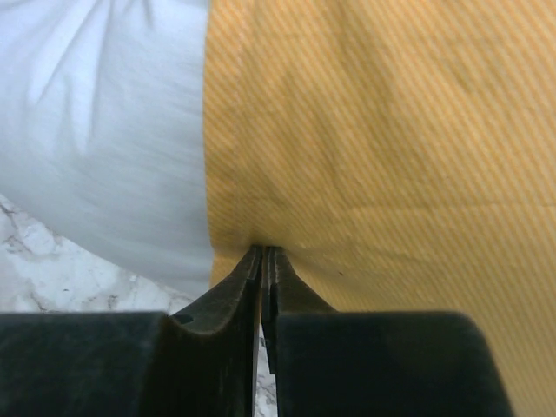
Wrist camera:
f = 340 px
Question: closer one? the point at <473, 175> / the point at <365, 334>
Answer: The point at <365, 334>, I think.

Question: How far from the camera would you say the point at <109, 95> is?
Answer: Estimated at 12.3 cm.

Question: Based on this photo, what's the distance between the point at <473, 175> and the point at <109, 95>?
Answer: I'd say 12.4 cm.

